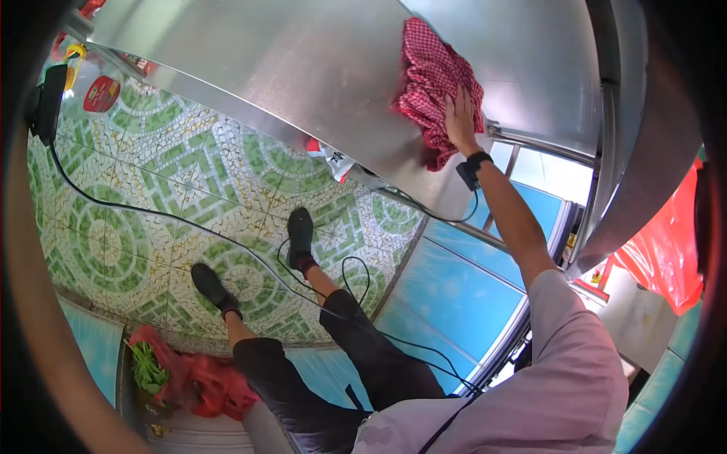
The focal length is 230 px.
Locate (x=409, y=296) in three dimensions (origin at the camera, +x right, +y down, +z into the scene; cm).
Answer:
(26.2, 38.8, 113.8)

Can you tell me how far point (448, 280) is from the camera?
40.25 inches

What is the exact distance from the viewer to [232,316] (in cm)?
63.2

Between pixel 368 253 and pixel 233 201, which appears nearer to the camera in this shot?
pixel 233 201

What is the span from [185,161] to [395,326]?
3.915 ft

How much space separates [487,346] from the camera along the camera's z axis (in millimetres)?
805

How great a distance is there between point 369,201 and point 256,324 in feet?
2.53

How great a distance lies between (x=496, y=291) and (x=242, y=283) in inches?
42.41

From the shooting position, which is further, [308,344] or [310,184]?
[308,344]

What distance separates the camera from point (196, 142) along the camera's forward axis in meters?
0.56

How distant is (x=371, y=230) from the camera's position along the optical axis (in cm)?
110.2

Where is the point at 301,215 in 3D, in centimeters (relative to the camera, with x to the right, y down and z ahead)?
(-21.1, -2.1, 83.9)

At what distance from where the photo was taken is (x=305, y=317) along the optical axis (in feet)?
3.47

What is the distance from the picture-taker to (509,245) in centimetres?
33.4

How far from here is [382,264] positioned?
1239 mm

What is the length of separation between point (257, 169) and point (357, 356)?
0.65 m

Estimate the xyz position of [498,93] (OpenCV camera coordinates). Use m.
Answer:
(0.373, -0.343, 0.467)

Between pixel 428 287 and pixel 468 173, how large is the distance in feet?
2.53

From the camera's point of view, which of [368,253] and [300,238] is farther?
[368,253]

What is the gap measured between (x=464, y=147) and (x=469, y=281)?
73.9cm

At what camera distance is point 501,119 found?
0.56 m

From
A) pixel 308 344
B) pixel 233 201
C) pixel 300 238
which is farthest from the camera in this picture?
pixel 308 344

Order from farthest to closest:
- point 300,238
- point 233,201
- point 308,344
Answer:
point 308,344
point 300,238
point 233,201
